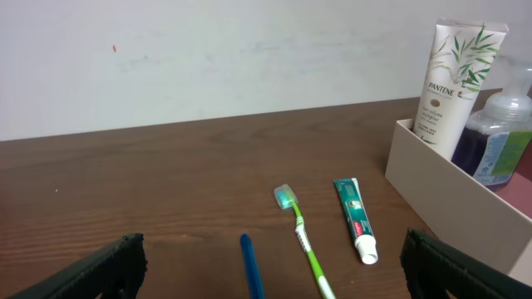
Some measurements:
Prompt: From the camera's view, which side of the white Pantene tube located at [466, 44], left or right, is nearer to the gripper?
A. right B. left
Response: B. left

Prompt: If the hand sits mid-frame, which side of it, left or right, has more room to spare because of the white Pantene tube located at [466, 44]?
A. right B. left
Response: B. left

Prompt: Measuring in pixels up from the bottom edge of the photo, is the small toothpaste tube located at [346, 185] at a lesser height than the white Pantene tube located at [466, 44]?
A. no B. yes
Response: B. yes

